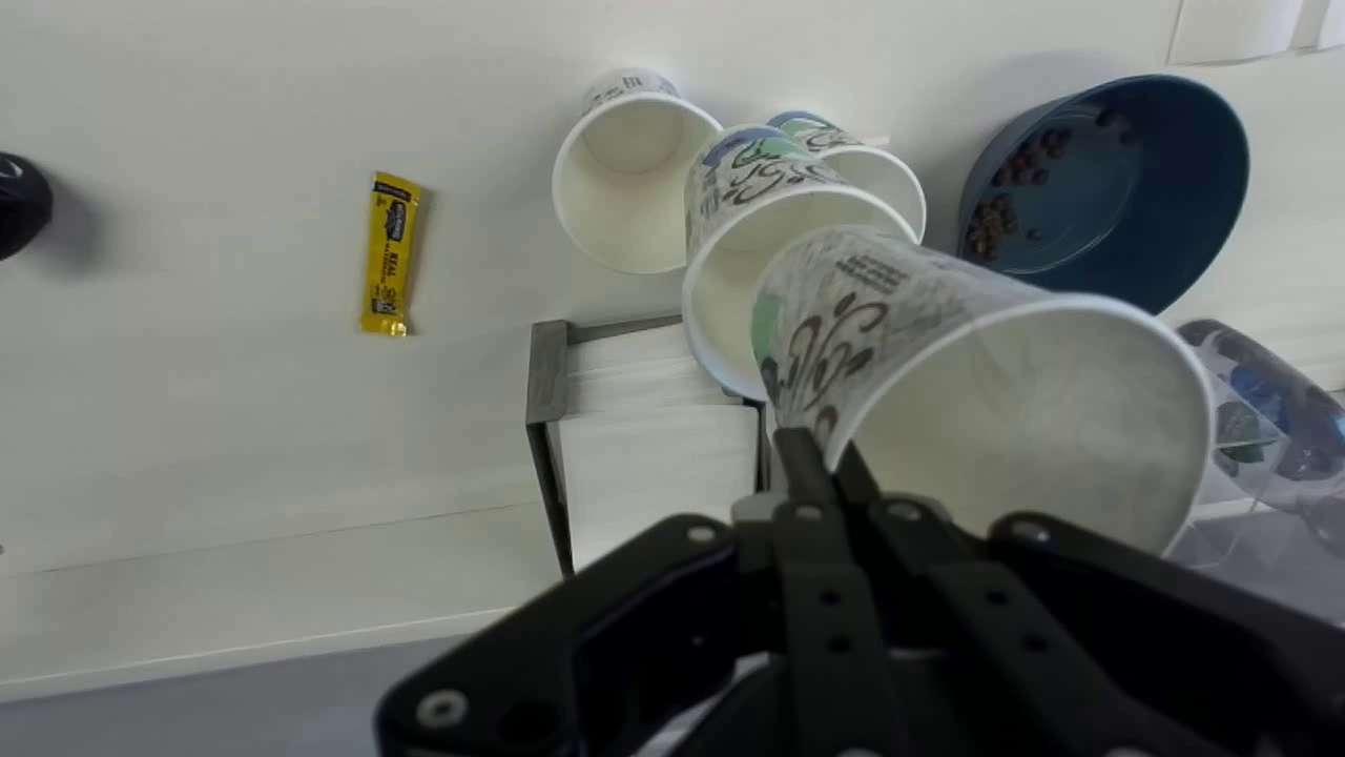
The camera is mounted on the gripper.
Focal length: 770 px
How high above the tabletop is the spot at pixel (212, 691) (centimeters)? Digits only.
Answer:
10.6
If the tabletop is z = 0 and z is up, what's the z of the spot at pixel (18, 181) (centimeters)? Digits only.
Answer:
2.6
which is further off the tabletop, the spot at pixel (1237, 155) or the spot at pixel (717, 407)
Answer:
spot at pixel (717, 407)
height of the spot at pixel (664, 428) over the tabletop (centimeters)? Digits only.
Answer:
8.8
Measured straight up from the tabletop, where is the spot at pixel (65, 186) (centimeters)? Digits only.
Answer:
0.0
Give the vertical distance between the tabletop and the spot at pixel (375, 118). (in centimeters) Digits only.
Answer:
0.0
